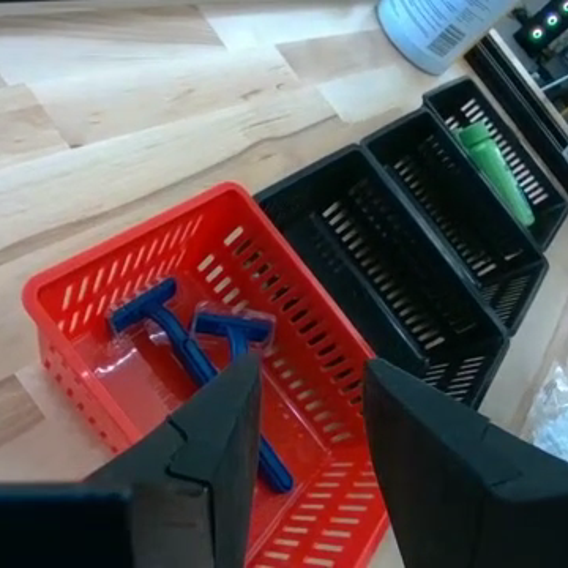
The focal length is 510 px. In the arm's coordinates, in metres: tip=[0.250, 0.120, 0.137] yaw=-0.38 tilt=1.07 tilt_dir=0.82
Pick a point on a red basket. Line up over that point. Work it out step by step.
Red basket: pixel (210, 243)
Where the gripper would land: (109, 500)
Gap right in the picture ≈ 0.017 m
Gap up in the picture ≈ 0.113 m
Picture right, in the arm's axes = (cos(yaw), sin(yaw)) = (cos(-0.38), sin(-0.38)) = (0.929, -0.371)
Picture up, in the arm's axes = (-sin(yaw), cos(yaw)) = (0.371, 0.929)
Move = gap right * picture right + gap up * picture up = 0.017 * (0.929, -0.371) + 0.113 * (0.371, 0.929) = (0.058, 0.099) m
Goal = tip + move = (0.250, 0.120) + (0.058, 0.099) = (0.308, 0.219) m
Distance to move = sqrt(0.058^2 + 0.099^2) = 0.115 m
Already lined up (within 0.02 m)? 0.115 >= 0.02, so no
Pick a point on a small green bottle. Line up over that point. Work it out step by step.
Small green bottle: pixel (474, 134)
Where the gripper would land: (109, 500)
Gap right in the picture ≈ 0.243 m
Gap up in the picture ≈ 0.314 m
Picture right, in the arm's axes = (cos(yaw), sin(yaw)) = (cos(-0.38), sin(-0.38)) = (0.929, -0.371)
Picture up, in the arm's axes = (-sin(yaw), cos(yaw)) = (0.371, 0.929)
Move = gap right * picture right + gap up * picture up = 0.243 * (0.929, -0.371) + 0.314 * (0.371, 0.929) = (0.342, 0.202) m
Goal = tip + move = (0.250, 0.120) + (0.342, 0.202) = (0.592, 0.322) m
Distance to move = sqrt(0.342^2 + 0.202^2) = 0.397 m
Already lined up (within 0.02 m)? 0.397 >= 0.02, so no
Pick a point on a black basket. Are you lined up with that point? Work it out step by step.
Black basket: pixel (365, 242)
Where the gripper would land: (109, 500)
Gap right in the picture ≈ 0.130 m
Gap up in the picture ≈ 0.169 m
Picture right, in the arm's axes = (cos(yaw), sin(yaw)) = (cos(-0.38), sin(-0.38)) = (0.929, -0.371)
Picture up, in the arm's axes = (-sin(yaw), cos(yaw)) = (0.371, 0.929)
Move = gap right * picture right + gap up * picture up = 0.130 * (0.929, -0.371) + 0.169 * (0.371, 0.929) = (0.183, 0.109) m
Goal = tip + move = (0.250, 0.120) + (0.183, 0.109) = (0.433, 0.229) m
Distance to move = sqrt(0.183^2 + 0.109^2) = 0.213 m
Lined up (within 0.02 m)? 0.213 >= 0.02, so no
